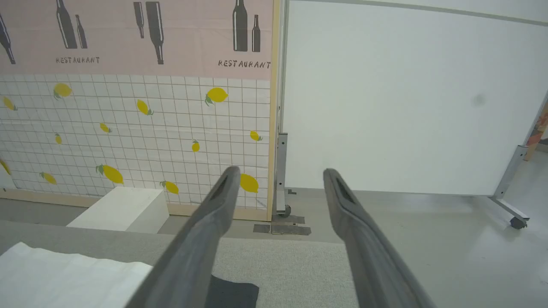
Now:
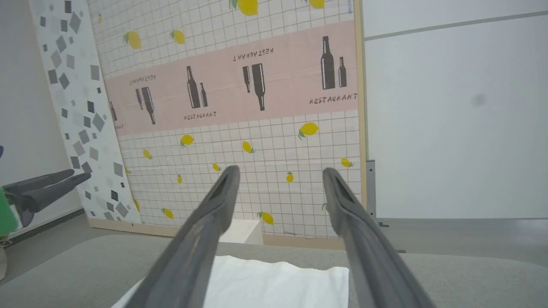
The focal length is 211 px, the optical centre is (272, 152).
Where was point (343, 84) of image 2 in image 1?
[256, 49]
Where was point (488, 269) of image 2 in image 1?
[337, 262]
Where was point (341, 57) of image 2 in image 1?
[255, 15]
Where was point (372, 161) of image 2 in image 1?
[285, 135]
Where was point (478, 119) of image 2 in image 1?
[379, 104]
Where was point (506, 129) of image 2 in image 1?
[399, 116]
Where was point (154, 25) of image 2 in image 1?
out of view
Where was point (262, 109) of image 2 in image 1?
[160, 63]
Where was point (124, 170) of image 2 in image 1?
out of view
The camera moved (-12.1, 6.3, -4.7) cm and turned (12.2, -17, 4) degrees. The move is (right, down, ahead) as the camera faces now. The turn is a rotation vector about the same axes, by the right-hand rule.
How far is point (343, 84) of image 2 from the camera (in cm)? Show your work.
In image 1: (256, 49)
Lens distortion: small
With the camera's turn undone = (256, 49) rotated by (-12.2, 17, -4) degrees = (313, 98)
Shift in x = 313 - 343 = -30 px
Pixels from centre = 313 - 272 = 41 px
Depth = (focal length × move right - pixels from centre × move ahead) / shift = (211 × (-12.1) - 41 × (-4.7)) / (-30) = (-2553.1 - (-192.7)) / (-30) = -2360.4 / (-30) = 78.7 cm
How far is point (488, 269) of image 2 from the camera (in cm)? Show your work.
In image 1: (337, 262)
Lens distortion: too large to triangulate
Depth ≈ 31.7 cm
